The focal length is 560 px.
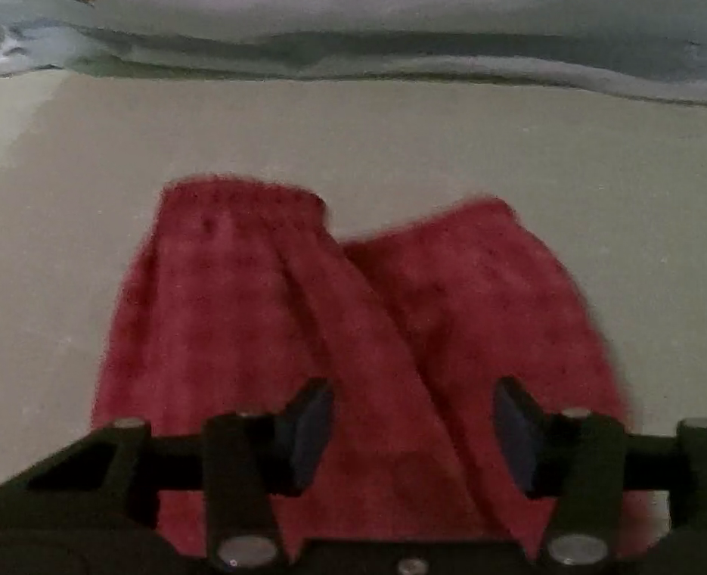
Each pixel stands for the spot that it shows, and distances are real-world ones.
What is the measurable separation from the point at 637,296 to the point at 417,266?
0.333 feet

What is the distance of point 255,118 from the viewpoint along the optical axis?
0.376 metres

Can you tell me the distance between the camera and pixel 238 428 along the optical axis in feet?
0.302

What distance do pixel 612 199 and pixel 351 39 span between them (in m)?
0.204

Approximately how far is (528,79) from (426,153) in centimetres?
9.1

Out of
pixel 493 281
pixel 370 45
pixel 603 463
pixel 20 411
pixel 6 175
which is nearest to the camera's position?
pixel 603 463

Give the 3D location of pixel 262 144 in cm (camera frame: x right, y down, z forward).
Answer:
(-6.1, -9.2, 35.5)

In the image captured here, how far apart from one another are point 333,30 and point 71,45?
1.069 ft

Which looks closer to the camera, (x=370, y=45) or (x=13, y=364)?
(x=13, y=364)

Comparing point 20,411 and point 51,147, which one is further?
point 51,147

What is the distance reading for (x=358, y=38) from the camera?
0.353 m

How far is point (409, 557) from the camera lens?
56mm

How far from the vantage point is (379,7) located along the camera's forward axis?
0.328 meters

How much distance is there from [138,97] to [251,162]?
172 mm

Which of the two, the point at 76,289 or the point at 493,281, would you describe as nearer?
the point at 493,281

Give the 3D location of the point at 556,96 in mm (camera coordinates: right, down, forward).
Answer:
(127, -120, 323)

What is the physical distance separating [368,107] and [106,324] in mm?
211

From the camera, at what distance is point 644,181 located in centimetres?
26.8

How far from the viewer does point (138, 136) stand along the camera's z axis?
39.6 centimetres

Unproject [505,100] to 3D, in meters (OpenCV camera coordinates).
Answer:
(0.094, -0.118, 0.331)

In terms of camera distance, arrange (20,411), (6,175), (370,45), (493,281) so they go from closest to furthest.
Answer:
(493,281)
(20,411)
(370,45)
(6,175)

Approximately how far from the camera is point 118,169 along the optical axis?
1.228 ft

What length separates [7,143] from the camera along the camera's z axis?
1.473 ft
